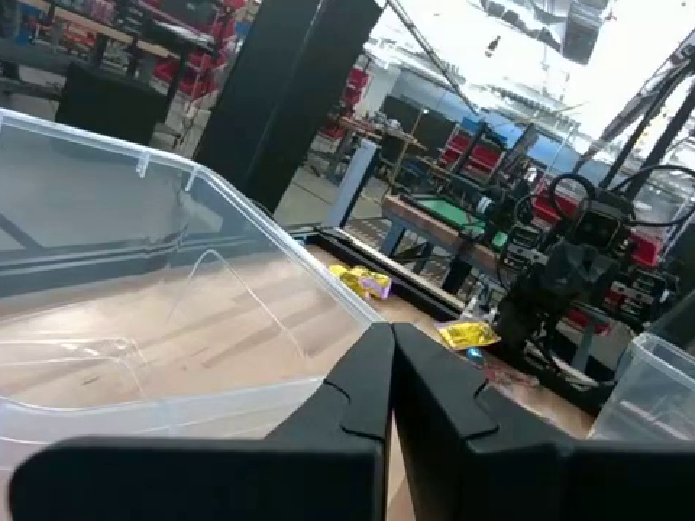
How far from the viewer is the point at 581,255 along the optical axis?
0.535m

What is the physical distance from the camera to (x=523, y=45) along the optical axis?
15.053ft

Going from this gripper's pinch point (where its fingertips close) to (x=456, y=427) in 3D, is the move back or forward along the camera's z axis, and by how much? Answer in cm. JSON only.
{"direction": "back", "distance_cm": 4.8}

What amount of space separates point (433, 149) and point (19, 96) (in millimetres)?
3473

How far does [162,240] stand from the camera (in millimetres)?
469

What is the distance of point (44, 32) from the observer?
298.8cm

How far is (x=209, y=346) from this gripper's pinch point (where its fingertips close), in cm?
34.5

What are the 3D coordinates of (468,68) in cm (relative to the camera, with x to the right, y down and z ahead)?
(124.8, -197.7, 481.5)

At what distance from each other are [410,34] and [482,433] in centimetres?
540.4

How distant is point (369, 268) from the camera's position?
85.0cm

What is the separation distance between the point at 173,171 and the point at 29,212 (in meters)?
0.118

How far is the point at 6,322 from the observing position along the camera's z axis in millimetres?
338

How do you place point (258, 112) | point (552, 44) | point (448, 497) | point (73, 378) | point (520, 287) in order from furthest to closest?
point (552, 44), point (258, 112), point (520, 287), point (73, 378), point (448, 497)

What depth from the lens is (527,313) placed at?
28.50 inches

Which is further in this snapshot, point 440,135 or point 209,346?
point 440,135

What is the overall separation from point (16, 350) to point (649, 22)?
5182 mm

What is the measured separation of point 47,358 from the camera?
325 mm

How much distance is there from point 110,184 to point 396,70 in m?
5.003

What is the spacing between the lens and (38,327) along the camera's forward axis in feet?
1.140

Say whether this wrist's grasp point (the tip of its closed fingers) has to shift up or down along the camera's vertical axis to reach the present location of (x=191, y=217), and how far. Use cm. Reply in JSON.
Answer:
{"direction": "up", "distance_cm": 6.2}

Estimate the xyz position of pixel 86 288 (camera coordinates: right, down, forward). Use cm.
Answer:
(-23.1, 2.5, 41.5)

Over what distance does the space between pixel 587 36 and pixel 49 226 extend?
5.147 m

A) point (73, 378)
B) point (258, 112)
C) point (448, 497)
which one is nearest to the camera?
point (448, 497)

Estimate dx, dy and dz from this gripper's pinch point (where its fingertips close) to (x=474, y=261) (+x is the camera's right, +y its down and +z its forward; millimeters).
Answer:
(496, -17, 1762)

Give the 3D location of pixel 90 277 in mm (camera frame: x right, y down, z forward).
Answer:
(-232, 15, 424)

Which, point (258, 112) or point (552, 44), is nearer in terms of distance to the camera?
point (258, 112)

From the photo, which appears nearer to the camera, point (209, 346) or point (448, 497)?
point (448, 497)
